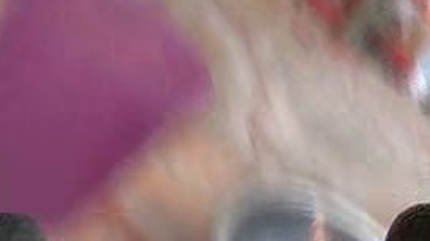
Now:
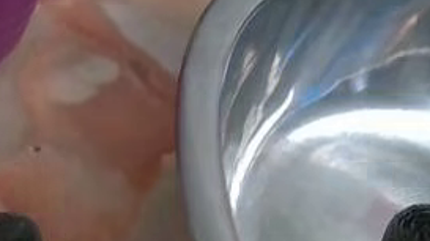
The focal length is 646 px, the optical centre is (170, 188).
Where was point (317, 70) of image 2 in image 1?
out of view
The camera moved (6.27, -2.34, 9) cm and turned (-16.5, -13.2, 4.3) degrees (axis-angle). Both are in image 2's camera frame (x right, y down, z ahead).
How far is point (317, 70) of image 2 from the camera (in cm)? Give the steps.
Match in image 1: out of view, so can't triangulate
Depth by eye: about 17.0 cm
